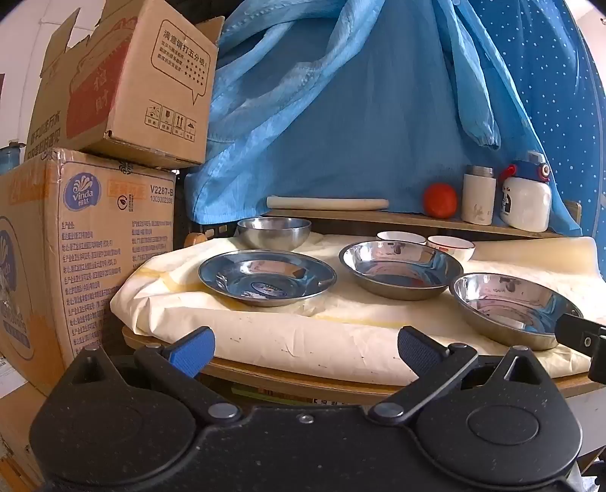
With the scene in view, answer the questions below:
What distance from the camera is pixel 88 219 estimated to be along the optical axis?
211 mm

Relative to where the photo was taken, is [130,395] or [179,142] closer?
[130,395]

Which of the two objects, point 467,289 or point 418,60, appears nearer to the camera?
point 467,289

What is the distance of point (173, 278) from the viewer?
0.908 ft

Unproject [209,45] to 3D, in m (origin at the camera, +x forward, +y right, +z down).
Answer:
(0.299, -0.137, -0.306)

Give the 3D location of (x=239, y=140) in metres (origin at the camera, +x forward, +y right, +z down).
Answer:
(0.400, -0.102, -0.184)

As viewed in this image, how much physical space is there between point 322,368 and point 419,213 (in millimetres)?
421

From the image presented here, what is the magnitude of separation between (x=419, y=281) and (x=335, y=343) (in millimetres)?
198

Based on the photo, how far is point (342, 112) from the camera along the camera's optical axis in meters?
0.504

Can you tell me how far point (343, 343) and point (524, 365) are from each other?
0.444 ft

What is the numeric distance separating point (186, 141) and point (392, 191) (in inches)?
15.61

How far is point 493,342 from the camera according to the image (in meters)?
0.199

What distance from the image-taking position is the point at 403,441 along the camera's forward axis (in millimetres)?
49

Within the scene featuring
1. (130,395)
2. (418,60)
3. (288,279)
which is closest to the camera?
(130,395)

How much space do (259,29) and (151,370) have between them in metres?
0.479

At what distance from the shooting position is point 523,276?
1.207 ft

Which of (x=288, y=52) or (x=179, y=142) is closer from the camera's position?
(x=179, y=142)

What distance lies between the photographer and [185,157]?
0.305 meters

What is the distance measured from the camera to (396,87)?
472mm

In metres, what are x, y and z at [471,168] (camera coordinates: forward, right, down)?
(0.441, 0.307, -0.171)

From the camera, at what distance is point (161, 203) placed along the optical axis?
13.02 inches

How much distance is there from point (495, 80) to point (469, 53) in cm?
10.2

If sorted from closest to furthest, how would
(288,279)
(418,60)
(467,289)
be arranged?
(467,289)
(288,279)
(418,60)
